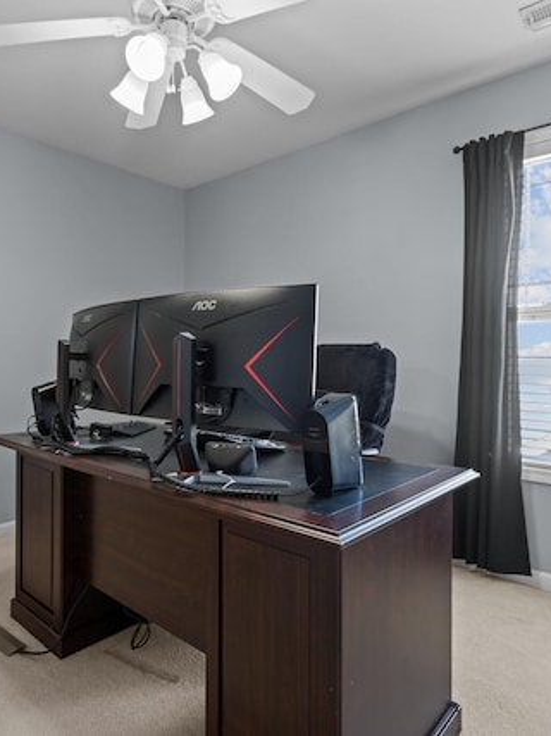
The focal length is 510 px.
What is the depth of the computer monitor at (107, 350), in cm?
173.8
